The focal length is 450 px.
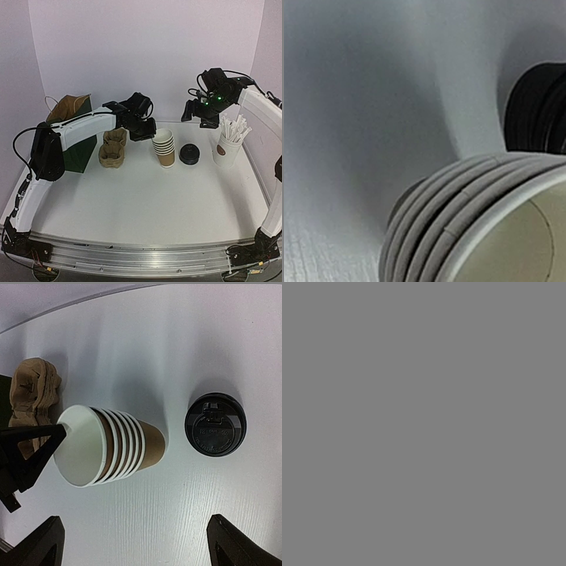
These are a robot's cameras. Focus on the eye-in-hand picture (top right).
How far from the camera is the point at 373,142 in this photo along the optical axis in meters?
0.244

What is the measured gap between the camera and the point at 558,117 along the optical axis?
0.819ft

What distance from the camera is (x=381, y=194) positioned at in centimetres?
24.6

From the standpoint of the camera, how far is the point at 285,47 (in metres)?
0.223

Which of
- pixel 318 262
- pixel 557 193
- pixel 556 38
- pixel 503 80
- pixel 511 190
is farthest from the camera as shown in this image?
pixel 556 38

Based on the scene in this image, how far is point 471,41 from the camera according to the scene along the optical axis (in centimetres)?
27.4

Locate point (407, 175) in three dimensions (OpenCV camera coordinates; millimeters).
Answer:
(-10, 19, 253)

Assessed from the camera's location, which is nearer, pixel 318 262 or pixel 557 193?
pixel 557 193

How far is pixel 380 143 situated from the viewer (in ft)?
0.808

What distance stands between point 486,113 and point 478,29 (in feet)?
0.177

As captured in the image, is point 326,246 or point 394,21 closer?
point 326,246

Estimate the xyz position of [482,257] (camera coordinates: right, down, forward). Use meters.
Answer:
(0.023, 0.048, 0.179)

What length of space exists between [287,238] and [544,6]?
0.757ft

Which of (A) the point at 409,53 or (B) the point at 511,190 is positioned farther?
(A) the point at 409,53

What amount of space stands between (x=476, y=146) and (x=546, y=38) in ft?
0.322

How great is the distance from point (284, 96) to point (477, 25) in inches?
5.10

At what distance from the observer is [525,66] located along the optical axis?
29.3 centimetres

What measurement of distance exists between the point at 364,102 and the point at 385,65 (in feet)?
0.083

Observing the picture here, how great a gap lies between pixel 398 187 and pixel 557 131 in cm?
9.5

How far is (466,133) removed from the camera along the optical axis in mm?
270

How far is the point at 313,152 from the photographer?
0.230 meters

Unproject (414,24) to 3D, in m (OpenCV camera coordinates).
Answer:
(-0.006, -0.069, 0.257)

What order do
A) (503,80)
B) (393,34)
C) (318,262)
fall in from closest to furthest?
(318,262), (393,34), (503,80)
